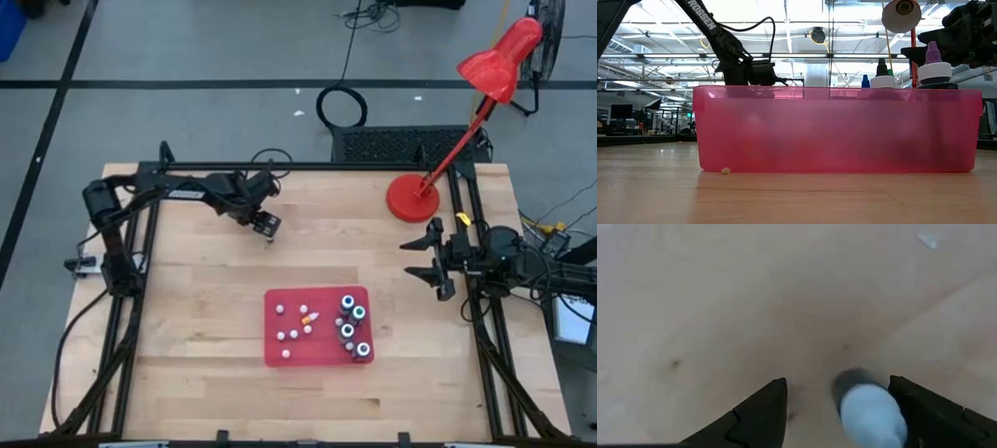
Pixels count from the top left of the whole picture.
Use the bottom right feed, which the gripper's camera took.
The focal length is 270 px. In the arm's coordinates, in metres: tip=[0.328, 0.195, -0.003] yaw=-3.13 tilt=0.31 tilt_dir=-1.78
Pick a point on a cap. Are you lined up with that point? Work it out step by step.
Cap: at (876, 425)
Spot straight below the gripper: (835, 383)
Error right in the image ~ 0.006 m
Error up in the image ~ -0.004 m
Image right, in the arm's axes = (cos(yaw), sin(yaw)) = (cos(-3.13), sin(-3.13)) = (-1.000, -0.012)
Image up, in the arm's axes = (-sin(yaw), cos(yaw)) = (0.012, -1.000)
Move = error right * image right + error up * image up = 0.006 * (-1.000, -0.012) + (-0.004) * (0.012, -1.000) = (-0.006, 0.004) m
Goal = tip + move = (0.328, 0.195) + (-0.006, 0.004) = (0.322, 0.199) m
Distance to move = sqrt((-0.006)**2 + 0.004**2) = 0.007 m
Lined up (within 0.02 m)? 0.007 < 0.02, so yes
